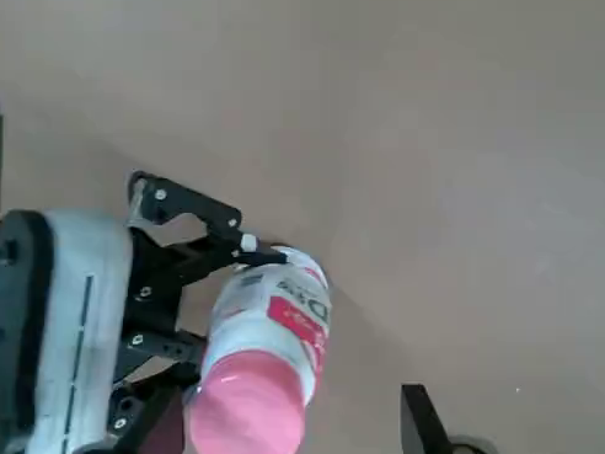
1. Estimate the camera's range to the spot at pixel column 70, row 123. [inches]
13.6 inches
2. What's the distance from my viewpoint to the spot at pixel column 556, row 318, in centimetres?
34.8 centimetres
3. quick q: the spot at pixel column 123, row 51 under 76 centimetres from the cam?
yes
